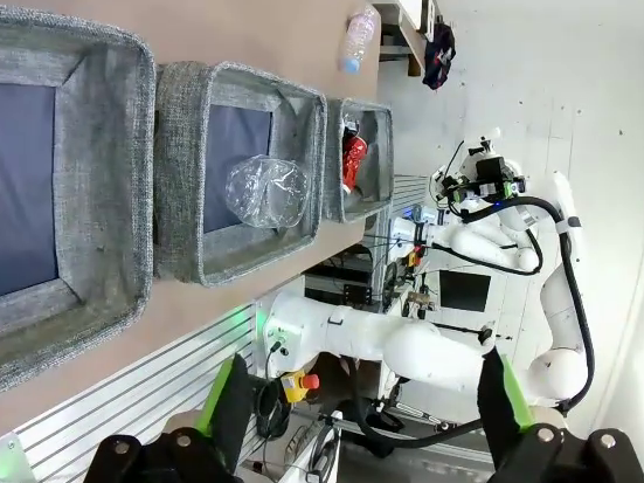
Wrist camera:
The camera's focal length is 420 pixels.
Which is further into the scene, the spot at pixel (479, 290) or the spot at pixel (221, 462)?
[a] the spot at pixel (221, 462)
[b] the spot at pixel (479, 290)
b

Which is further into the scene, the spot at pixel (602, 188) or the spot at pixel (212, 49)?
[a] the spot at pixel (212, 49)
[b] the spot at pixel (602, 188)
b

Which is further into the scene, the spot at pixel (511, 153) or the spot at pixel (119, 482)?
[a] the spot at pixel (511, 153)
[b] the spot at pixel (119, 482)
a

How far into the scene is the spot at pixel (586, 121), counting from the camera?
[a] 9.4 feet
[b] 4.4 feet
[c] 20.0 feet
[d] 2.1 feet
a

